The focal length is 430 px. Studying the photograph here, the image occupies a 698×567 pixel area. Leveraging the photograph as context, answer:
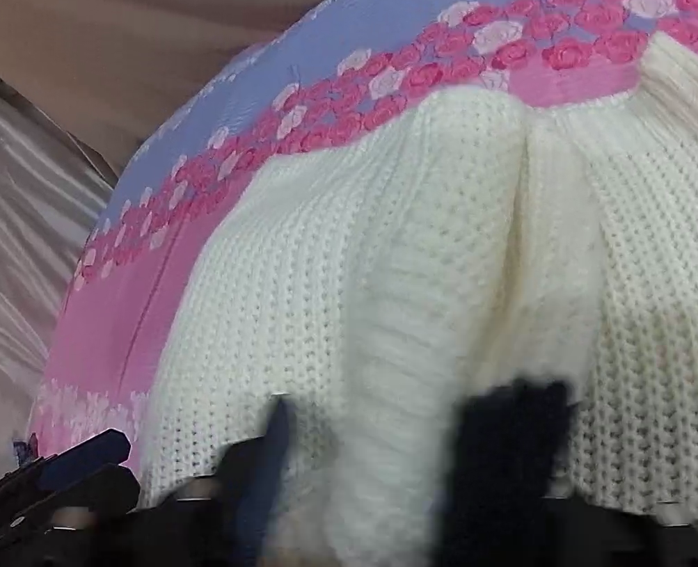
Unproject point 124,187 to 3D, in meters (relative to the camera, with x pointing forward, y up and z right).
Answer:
(0.694, 0.176, -0.410)

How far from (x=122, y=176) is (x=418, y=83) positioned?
27.29 inches

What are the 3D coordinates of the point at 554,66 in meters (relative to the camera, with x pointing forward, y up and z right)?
(0.192, 0.119, 0.109)

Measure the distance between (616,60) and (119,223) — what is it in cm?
68.9

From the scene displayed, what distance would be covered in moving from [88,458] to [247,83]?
0.434 meters

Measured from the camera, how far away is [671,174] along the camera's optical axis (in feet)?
0.347

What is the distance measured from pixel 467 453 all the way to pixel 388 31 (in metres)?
0.353

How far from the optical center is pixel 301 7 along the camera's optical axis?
552 mm

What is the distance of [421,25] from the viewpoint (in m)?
0.301

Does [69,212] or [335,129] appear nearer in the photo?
[335,129]

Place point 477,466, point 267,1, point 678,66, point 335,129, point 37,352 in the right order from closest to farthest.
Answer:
point 477,466
point 678,66
point 335,129
point 267,1
point 37,352

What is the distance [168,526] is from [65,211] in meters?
0.932

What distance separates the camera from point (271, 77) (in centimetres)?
43.9

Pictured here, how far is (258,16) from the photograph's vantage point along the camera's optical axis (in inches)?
22.42

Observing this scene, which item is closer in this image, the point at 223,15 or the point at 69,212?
the point at 223,15

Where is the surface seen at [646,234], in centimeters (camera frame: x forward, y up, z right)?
(10.3, 1.5, 8.6)

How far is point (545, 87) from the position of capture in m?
0.190

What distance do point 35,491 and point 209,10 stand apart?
0.663 meters

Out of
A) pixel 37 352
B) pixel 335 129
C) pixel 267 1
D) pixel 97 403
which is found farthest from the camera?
pixel 37 352

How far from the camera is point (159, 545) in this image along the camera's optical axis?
6.3cm

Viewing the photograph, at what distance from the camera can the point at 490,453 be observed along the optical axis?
0.083 m

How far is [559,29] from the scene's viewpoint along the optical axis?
0.202 metres

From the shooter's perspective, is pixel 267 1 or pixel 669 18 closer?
pixel 669 18
